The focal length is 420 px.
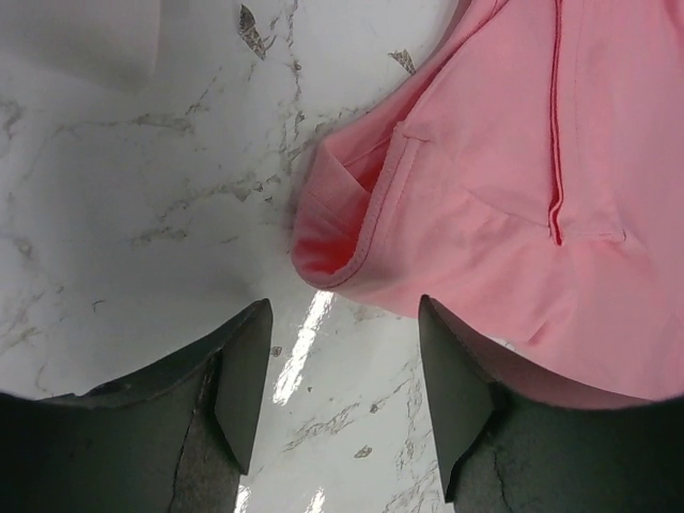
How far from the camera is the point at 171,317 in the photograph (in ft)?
0.451

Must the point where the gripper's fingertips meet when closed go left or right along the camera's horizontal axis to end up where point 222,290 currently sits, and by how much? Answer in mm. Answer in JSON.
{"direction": "left", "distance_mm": 42}

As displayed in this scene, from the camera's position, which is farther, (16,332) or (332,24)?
(332,24)

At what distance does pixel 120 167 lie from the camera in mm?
118

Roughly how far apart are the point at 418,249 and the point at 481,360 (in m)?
0.079

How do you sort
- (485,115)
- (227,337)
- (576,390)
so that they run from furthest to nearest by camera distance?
(485,115)
(227,337)
(576,390)

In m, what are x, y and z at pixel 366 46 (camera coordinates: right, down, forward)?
(0.007, -0.078, 0.152)

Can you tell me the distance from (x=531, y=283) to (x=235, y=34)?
196 millimetres

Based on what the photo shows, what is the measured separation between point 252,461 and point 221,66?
0.149m

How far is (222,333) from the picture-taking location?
0.108 metres

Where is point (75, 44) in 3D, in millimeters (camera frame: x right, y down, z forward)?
(-51, -40, 78)

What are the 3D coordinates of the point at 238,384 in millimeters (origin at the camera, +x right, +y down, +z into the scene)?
(-27, 31, 103)

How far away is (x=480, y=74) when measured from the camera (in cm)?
18.5

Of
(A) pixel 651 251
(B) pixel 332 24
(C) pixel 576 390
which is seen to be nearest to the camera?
(C) pixel 576 390

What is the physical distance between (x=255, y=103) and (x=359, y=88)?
42mm

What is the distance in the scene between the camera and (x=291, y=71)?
13.9 centimetres

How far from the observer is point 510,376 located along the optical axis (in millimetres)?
81

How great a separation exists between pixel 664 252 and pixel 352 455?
35.4cm

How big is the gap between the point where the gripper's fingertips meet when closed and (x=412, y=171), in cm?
5.9

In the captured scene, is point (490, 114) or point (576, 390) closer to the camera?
point (576, 390)

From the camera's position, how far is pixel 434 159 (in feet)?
0.557

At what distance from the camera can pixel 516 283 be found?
22.9 cm

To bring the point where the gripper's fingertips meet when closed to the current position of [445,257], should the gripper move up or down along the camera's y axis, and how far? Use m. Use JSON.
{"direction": "up", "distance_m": 0.019}

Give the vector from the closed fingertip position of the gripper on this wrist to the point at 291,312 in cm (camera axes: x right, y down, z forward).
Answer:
(-2.1, 0.3, 1.5)

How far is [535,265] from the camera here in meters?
0.237

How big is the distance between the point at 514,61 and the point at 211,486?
0.210 meters

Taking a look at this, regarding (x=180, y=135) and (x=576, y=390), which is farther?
(x=180, y=135)
